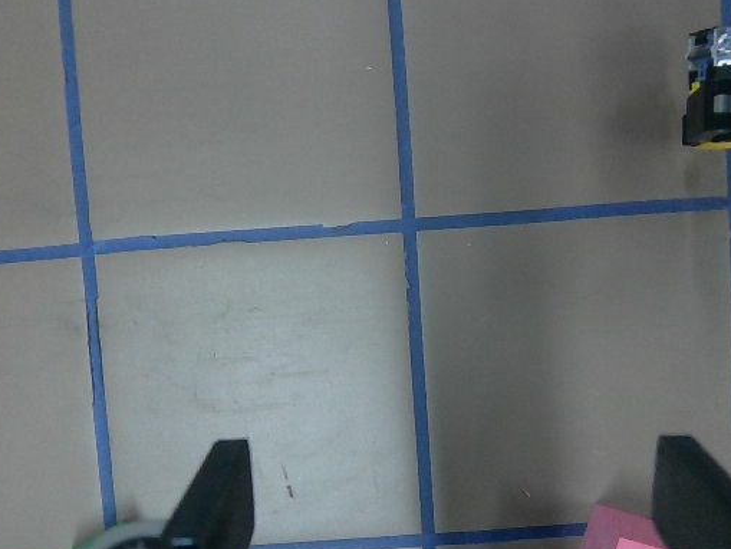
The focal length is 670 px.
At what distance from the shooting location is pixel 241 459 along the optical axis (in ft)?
0.448

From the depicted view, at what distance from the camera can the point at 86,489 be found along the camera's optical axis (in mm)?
516

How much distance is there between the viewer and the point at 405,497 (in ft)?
1.645

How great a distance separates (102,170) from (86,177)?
0.042 feet

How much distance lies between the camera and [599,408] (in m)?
0.489

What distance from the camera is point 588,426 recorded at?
491mm

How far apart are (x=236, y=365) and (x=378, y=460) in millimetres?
128

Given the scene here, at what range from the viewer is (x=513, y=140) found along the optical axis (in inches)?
19.14

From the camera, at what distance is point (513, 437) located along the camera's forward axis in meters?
0.494

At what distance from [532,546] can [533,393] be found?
0.386 ft

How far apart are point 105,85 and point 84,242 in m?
0.115

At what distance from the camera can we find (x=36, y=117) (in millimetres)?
507

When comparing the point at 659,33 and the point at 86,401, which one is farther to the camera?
the point at 86,401

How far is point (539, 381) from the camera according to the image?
49.2cm

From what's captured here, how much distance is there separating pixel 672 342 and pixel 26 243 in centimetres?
48.4

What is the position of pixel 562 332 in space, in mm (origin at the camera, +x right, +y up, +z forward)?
(146, -43, 489)

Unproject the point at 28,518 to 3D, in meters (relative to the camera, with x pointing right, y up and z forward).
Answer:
(-0.256, -0.185, 0.520)

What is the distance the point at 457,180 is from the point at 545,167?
0.065 meters

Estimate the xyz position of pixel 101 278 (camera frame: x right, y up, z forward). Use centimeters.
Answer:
(-19.5, -0.3, 50.9)

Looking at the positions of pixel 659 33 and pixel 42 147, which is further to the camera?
pixel 42 147
